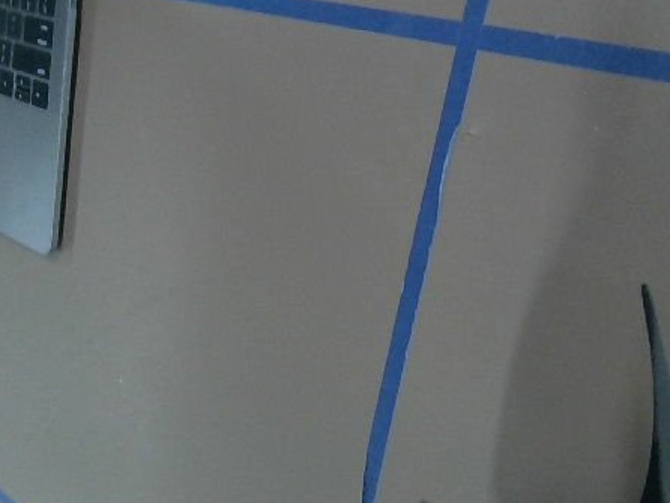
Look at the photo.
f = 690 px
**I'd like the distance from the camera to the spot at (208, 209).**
Roughly 39 centimeters.

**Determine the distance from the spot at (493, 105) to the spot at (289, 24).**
Roughly 12 centimeters.

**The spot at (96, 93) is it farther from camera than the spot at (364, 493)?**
Yes.

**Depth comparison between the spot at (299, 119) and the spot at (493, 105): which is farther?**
The spot at (299, 119).

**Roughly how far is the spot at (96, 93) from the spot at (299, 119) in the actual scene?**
Roughly 16 centimeters.

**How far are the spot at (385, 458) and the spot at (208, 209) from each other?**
Roughly 16 centimeters.

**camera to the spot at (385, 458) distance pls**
Roughly 33 centimeters.

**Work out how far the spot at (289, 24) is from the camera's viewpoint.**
Roughly 34 centimeters.

